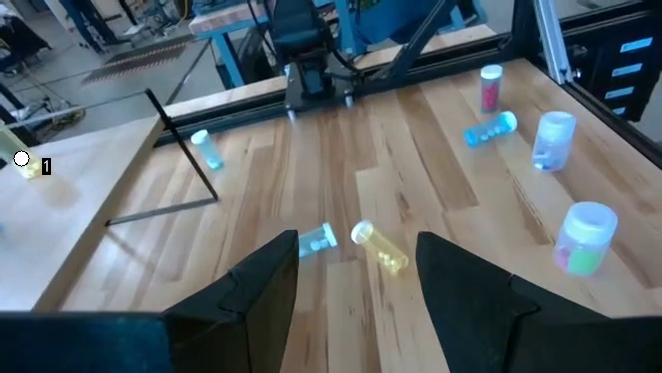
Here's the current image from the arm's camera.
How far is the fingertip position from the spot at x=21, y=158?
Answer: 42.7 cm
